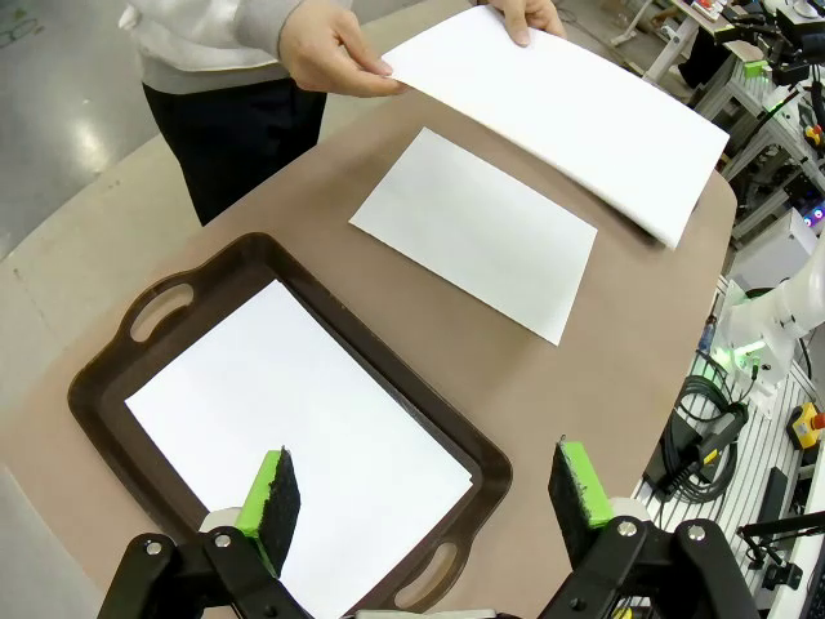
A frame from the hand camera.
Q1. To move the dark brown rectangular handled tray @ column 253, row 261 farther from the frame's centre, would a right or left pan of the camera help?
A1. right

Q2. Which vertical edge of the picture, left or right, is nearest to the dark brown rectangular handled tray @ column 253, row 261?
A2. left

